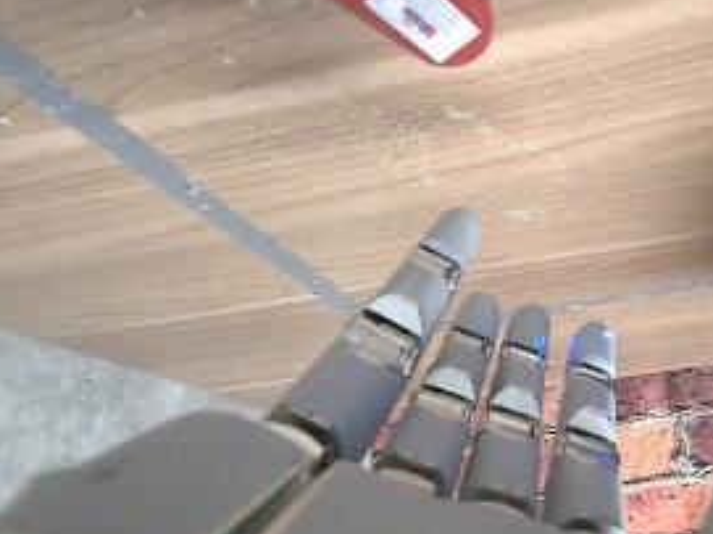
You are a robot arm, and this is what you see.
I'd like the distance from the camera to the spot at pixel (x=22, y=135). 29.4 cm.
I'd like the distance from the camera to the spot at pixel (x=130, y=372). 57.5 cm.
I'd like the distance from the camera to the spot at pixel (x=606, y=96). 23.7 cm.
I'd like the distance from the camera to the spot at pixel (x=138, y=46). 24.3 cm.
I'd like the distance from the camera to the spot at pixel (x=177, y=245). 37.3 cm.
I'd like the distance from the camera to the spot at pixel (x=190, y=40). 23.8 cm.
